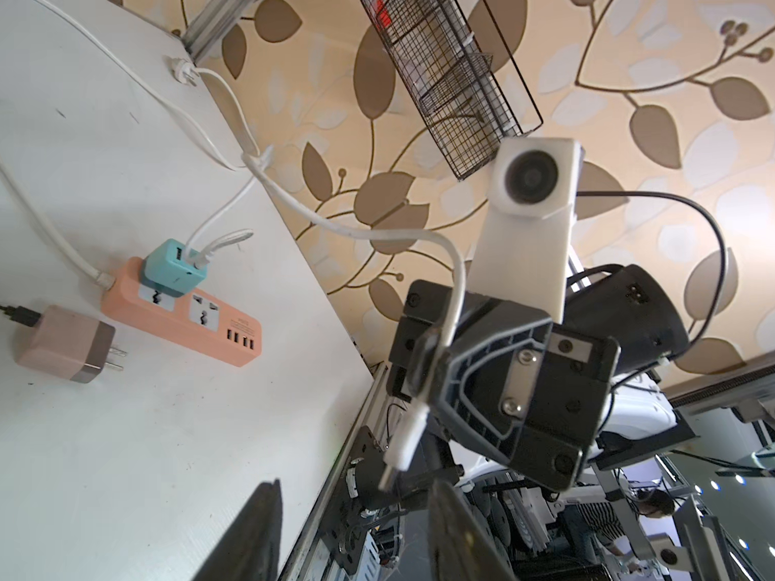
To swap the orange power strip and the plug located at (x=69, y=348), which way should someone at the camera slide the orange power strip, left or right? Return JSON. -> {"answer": "left"}
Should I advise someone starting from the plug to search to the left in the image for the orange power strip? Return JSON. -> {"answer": "no"}
